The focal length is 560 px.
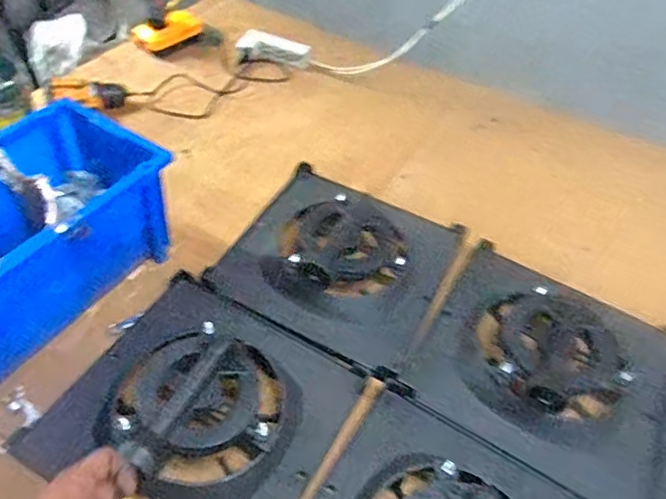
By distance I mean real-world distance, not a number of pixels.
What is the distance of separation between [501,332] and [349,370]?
204mm

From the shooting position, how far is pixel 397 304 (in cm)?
78.6

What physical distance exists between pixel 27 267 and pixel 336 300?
1.249ft

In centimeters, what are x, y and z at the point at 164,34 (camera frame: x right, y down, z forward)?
(-35.7, -45.1, 117.5)

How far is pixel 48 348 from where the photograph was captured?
0.69 meters

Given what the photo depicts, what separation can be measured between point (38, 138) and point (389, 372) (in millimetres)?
548

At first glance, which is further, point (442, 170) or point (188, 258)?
point (442, 170)

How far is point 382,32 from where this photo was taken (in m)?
1.32

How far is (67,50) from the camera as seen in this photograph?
1.33 meters

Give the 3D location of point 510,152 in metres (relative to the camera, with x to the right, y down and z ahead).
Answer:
(0.325, -0.178, 1.066)

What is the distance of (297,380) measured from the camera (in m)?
0.68

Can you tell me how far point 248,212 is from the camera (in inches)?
35.72

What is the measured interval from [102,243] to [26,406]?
8.30 inches

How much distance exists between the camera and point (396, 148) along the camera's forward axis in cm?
106.0

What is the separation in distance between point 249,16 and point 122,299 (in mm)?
807

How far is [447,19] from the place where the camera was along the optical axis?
1.08m

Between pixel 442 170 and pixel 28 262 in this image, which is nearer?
pixel 28 262

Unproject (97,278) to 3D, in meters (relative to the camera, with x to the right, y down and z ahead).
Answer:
(-0.310, 0.038, 0.720)

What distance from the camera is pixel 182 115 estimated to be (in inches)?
42.06

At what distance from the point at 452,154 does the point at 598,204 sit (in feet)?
0.85

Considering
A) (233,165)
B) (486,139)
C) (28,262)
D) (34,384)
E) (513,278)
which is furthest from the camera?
(486,139)

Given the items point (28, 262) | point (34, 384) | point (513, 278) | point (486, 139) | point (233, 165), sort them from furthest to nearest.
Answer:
1. point (486, 139)
2. point (233, 165)
3. point (513, 278)
4. point (34, 384)
5. point (28, 262)
